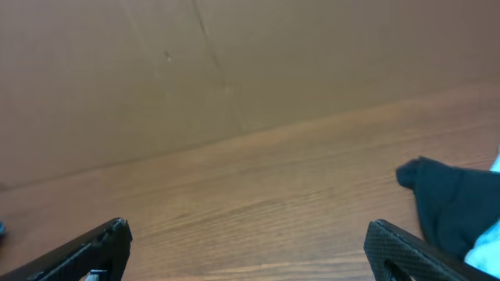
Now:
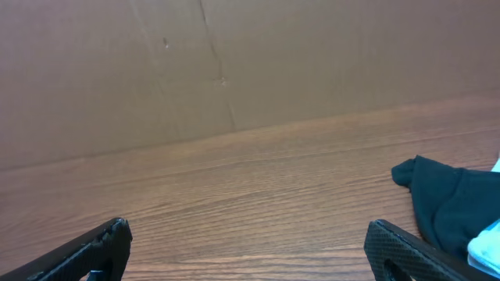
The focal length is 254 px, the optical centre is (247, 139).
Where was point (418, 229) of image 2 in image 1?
[422, 232]
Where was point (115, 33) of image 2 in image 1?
[117, 51]
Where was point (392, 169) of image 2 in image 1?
[396, 170]
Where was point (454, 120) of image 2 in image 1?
[455, 113]
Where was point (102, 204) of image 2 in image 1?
[124, 218]
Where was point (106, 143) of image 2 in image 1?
[119, 154]
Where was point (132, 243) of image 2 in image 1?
[158, 256]
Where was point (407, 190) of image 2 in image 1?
[410, 191]
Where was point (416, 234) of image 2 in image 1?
[420, 236]
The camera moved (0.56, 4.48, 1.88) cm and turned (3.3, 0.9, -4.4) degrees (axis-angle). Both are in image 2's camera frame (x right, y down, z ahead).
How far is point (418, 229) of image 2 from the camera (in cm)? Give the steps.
In image 1: (422, 232)
Lens distortion: small
Without the rotation = (422, 232) rotated by (-3.3, -0.9, 4.4) degrees = (412, 261)
Parallax in y = 261 - 229 = 32 px
Pixels from centre = 261 - 139 = 122 px
Depth = (focal length · move down - pixels from centre · move ahead) / parallax = (254 · 4.48 - 122 · 1.88) / 32 = (1137.92 - 229.36) / 32 = 908.56 / 32 = 28.4 cm
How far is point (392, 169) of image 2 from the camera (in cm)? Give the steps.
In image 1: (396, 170)
Lens distortion: small
Without the rotation = (396, 170) rotated by (-3.3, -0.9, 4.4) degrees = (389, 196)
Parallax in y = 196 - 169 = 27 px
Pixels from centre = 196 - 139 = 57 px
Depth = (focal length · move down - pixels from centre · move ahead) / parallax = (254 · 4.48 - 57 · 1.88) / 27 = (1137.92 - 107.16) / 27 = 1030.76 / 27 = 38.2 cm
